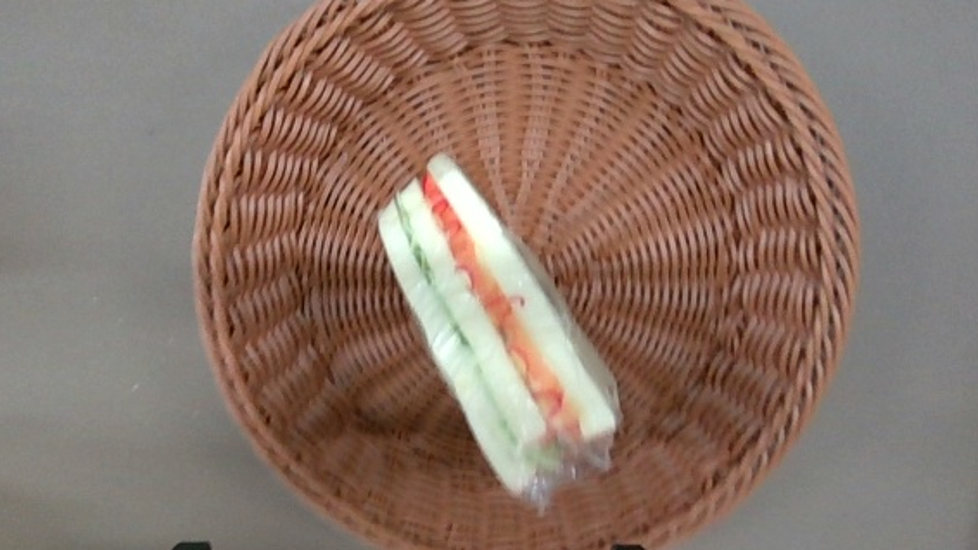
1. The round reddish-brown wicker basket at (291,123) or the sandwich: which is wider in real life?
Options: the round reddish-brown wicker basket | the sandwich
the round reddish-brown wicker basket
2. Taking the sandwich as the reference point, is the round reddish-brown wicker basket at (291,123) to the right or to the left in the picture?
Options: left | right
left
